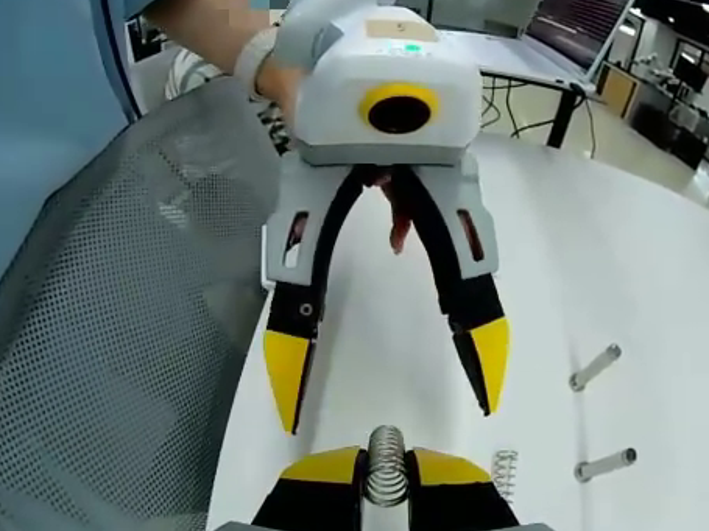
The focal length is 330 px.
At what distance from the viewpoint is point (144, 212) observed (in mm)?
210

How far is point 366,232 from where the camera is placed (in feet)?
1.09

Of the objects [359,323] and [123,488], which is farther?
[359,323]

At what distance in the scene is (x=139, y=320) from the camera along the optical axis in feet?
0.64

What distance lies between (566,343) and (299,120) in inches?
10.48

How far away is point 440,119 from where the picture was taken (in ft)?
0.37

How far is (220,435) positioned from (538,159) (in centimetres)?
56.4

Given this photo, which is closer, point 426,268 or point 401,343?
point 401,343

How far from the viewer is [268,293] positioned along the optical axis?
31.0 centimetres

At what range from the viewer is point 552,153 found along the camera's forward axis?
48.5 centimetres

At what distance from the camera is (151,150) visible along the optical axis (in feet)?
0.71

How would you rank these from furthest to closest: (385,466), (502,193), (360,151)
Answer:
(502,193)
(360,151)
(385,466)

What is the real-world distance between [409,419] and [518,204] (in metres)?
0.30

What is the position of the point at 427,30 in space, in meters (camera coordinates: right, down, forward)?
(0.024, -0.087, 0.096)

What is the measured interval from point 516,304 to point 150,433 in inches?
12.49

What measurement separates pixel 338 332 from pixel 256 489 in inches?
5.31

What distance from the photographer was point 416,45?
92 millimetres

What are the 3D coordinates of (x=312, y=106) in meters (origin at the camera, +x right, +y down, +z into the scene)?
(-0.016, -0.060, 0.113)

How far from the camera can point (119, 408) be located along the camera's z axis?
0.542 feet

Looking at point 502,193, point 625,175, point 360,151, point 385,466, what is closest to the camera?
point 385,466

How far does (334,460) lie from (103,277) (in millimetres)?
192

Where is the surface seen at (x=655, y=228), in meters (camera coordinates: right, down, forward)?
(0.471, -0.081, 0.361)
